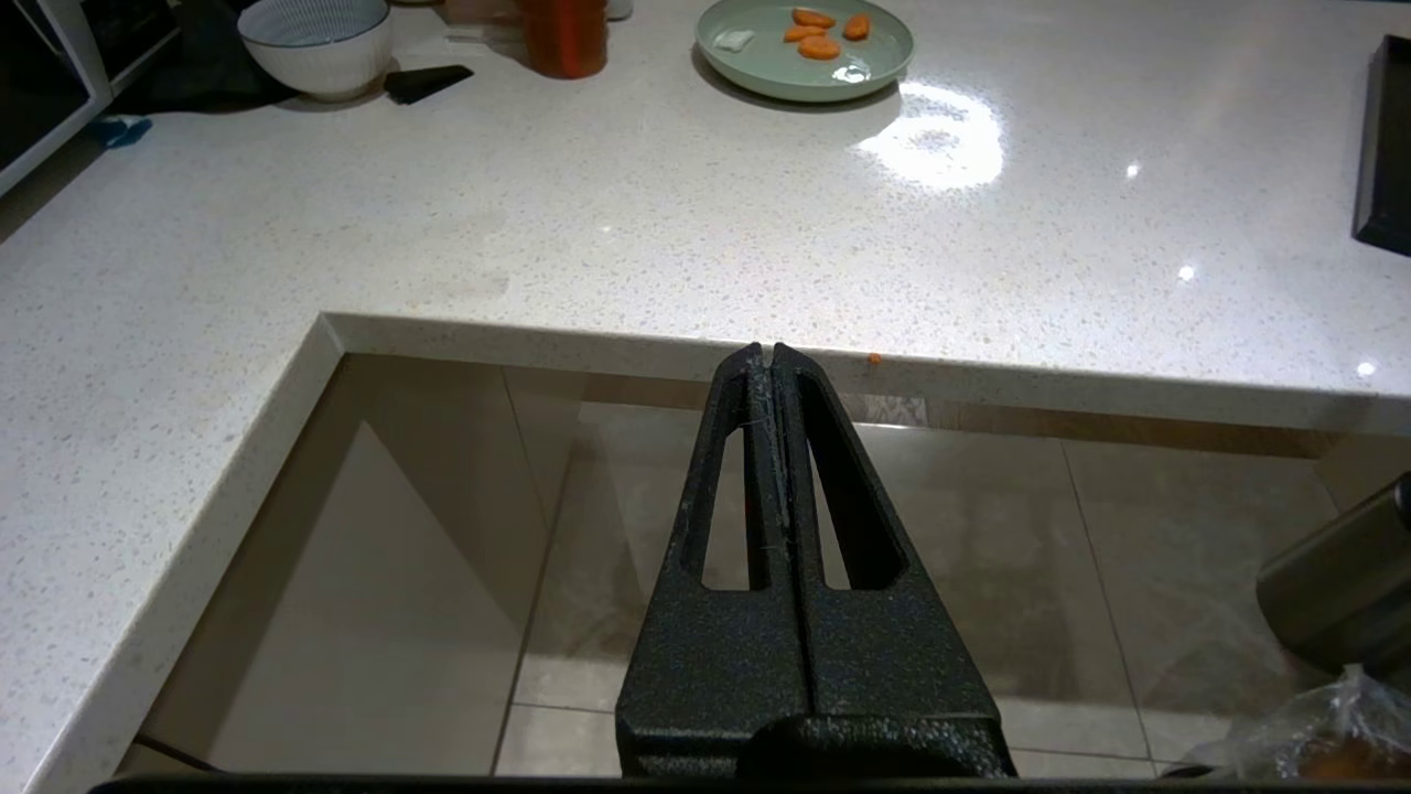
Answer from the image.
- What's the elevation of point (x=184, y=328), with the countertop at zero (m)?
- 0.000 metres
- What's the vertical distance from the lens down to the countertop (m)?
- 0.321 metres
